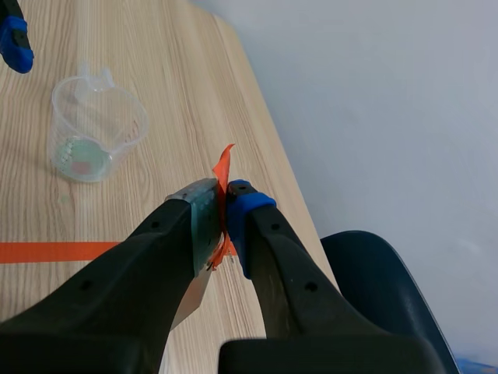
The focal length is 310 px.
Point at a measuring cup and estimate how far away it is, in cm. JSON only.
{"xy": [99, 120], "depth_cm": 37.4}
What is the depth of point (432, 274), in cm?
124.6
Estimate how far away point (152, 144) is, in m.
0.44
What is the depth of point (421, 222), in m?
1.09
